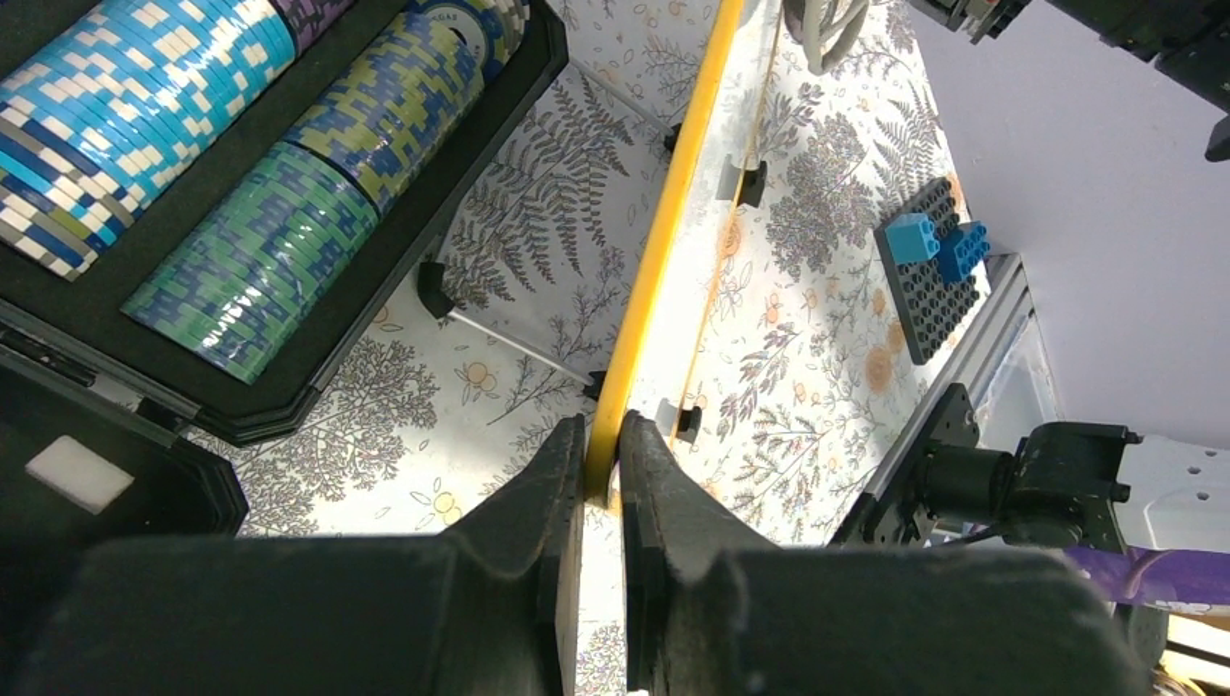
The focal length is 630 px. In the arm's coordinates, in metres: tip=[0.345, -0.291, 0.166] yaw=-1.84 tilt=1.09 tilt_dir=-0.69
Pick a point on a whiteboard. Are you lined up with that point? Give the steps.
Whiteboard: pixel (659, 247)
Going straight down, the gripper lands at: (395, 416)
Offset right in the image ≈ 0.002 m
Offset up in the image ≈ 0.042 m
Image right, in the arm's axes = (cos(yaw), sin(yaw)) = (cos(-1.84), sin(-1.84)) = (-0.266, -0.964)
Image up, in the arm's axes = (-sin(yaw), cos(yaw)) = (0.964, -0.266)
Move = offset right · image right + offset up · image up = 0.002 · (-0.266, -0.964) + 0.042 · (0.964, -0.266) = (0.040, -0.013) m
Target = tip + move = (0.345, -0.291) + (0.040, -0.013) = (0.385, -0.304) m
Length of the move = √(0.040² + (-0.013)²) = 0.042 m
Lined up (within 0.02 m)? 0.042 ≥ 0.02, so no
